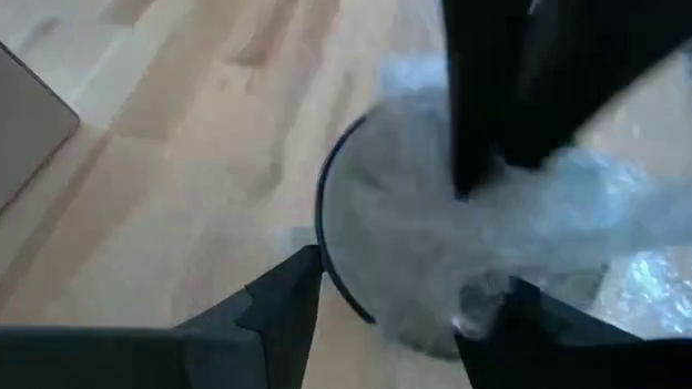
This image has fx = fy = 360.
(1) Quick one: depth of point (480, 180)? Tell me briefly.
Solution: Point (480, 180) is at a depth of 10.8 centimetres.
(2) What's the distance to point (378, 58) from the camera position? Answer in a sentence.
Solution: In this image, the depth of point (378, 58) is roughly 28.7 centimetres.
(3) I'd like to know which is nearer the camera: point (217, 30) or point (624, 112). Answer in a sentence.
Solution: Comparing how far point (217, 30) and point (624, 112) are from the camera, the nearer is point (624, 112).
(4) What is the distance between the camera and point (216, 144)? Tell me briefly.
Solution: Judging by eye, point (216, 144) is 25.7 centimetres from the camera.
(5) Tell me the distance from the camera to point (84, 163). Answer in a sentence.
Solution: The estimated depth of point (84, 163) from the camera is 25.5 centimetres.
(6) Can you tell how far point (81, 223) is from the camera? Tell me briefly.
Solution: The scene depth at point (81, 223) is 23.3 centimetres.
